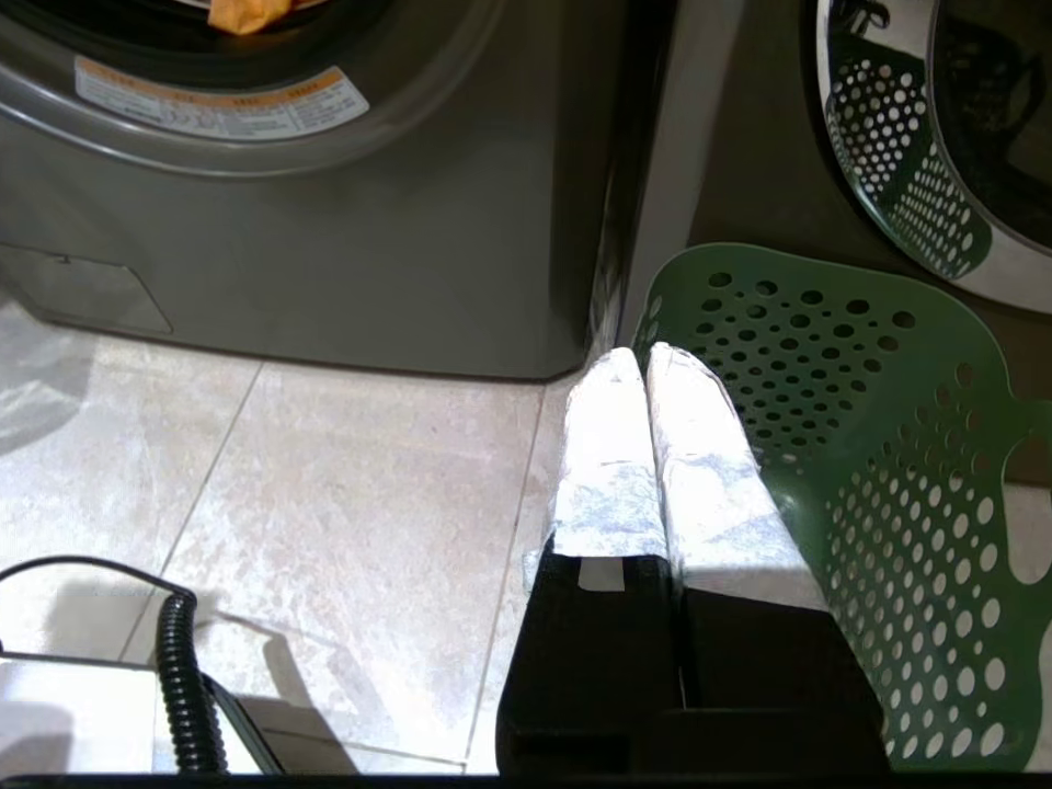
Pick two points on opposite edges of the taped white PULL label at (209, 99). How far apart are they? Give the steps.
Actual size ≈ 23.9 cm
Edge pixels: (80, 95), (368, 106)
Size in the image = √((368 - 80)² + (106 - 95)²) = 288 px
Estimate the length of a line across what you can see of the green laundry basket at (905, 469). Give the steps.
Actual size ≈ 34.6 cm
Edge pixels: (769, 250), (1040, 684)
Size in the image = √((1040 - 769)² + (684 - 250)²) = 512 px
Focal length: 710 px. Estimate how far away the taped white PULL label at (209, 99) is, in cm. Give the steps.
Distance = focal length × actual size / size in the image = 710 × 23.9 / 288 = 58.9 cm
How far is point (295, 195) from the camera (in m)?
0.608
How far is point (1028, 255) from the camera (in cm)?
52.4
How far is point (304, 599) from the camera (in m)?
0.685
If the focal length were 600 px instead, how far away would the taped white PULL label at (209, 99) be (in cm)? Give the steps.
Distance = focal length × actual size / size in the image = 600 × 23.9 / 288 = 49.8 cm
